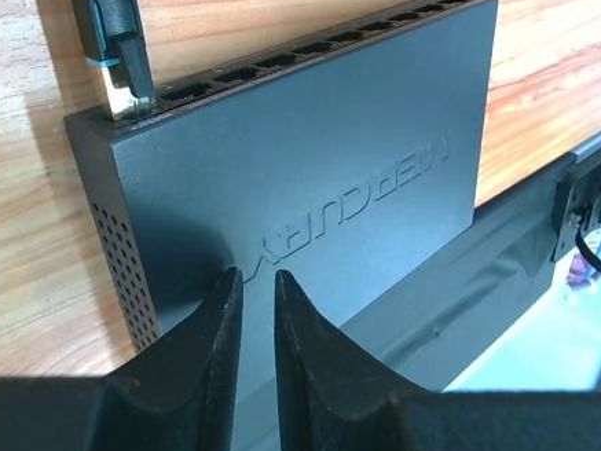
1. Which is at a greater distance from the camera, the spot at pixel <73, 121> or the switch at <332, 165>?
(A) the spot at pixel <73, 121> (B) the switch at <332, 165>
B
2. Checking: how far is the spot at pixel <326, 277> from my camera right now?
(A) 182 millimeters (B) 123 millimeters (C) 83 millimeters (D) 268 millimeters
A
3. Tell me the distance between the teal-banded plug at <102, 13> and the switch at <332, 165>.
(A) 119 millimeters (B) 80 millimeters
B
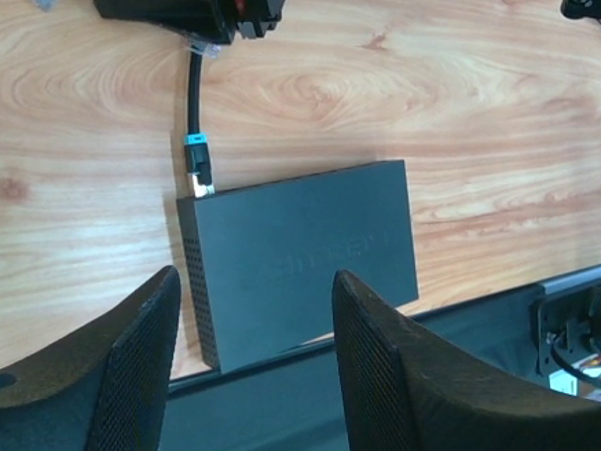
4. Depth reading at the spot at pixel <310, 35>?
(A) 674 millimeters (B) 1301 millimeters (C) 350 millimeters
C
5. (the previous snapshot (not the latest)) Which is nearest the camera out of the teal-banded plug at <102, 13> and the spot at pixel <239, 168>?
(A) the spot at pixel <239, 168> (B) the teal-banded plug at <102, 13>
B
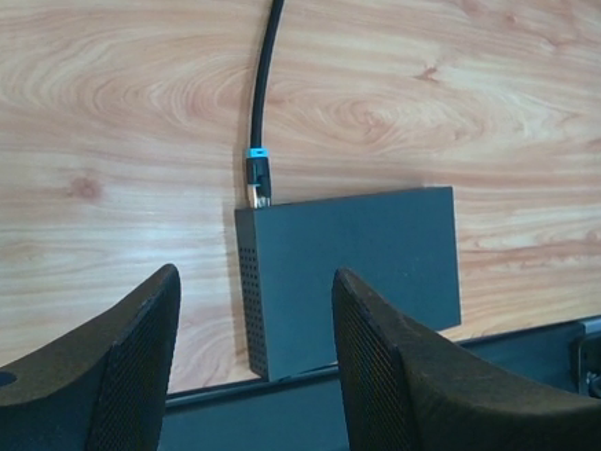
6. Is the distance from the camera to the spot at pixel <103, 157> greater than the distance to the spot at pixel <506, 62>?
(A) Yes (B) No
B
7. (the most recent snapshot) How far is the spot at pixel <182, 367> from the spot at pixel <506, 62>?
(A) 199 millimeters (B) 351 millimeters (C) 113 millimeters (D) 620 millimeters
B
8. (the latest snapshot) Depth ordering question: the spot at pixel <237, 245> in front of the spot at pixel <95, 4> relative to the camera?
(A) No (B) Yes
A
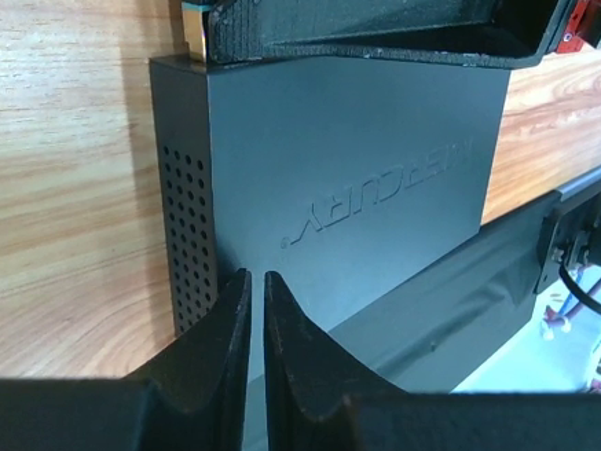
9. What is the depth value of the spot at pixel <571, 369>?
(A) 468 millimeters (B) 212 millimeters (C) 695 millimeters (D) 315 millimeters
C
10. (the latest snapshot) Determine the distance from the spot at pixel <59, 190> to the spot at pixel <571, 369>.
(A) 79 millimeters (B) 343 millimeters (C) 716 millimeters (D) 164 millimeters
C
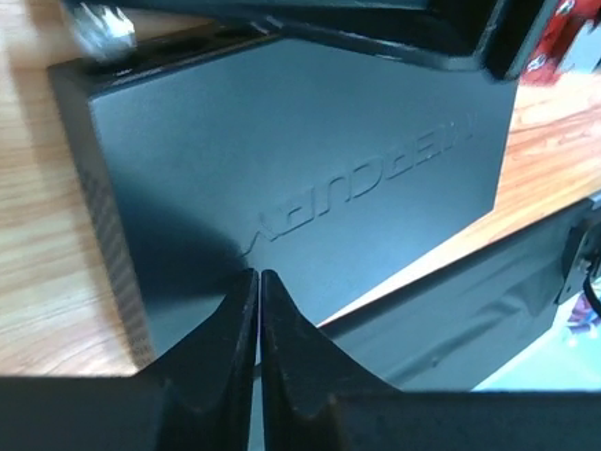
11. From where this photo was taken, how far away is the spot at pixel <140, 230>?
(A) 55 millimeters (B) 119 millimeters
B
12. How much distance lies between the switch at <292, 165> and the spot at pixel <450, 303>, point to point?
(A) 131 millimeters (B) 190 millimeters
B
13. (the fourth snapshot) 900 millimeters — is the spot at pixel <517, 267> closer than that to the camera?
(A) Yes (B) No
A
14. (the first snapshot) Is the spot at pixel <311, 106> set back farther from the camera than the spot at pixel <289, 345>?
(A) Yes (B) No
A
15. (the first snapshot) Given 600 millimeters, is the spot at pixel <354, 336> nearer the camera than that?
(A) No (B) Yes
B
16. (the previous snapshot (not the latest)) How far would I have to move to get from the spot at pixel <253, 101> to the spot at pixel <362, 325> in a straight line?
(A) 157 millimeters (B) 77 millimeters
A
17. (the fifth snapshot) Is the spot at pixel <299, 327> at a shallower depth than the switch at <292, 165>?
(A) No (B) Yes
B
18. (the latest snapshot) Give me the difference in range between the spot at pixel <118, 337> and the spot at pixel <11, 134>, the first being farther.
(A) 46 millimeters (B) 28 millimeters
A
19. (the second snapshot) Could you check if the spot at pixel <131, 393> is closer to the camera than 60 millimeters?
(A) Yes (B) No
B
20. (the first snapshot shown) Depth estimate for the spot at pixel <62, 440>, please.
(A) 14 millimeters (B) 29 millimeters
B
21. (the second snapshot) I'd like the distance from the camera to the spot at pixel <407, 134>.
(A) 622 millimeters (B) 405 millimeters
B
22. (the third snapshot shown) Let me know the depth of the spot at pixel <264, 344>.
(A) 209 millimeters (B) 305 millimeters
B
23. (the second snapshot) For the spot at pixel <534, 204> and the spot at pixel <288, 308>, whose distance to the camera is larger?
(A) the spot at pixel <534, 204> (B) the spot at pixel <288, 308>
A
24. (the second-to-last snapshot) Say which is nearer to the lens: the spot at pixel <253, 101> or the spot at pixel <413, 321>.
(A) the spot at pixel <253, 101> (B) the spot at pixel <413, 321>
A
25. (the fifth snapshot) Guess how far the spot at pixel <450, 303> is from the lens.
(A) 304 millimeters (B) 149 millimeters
A
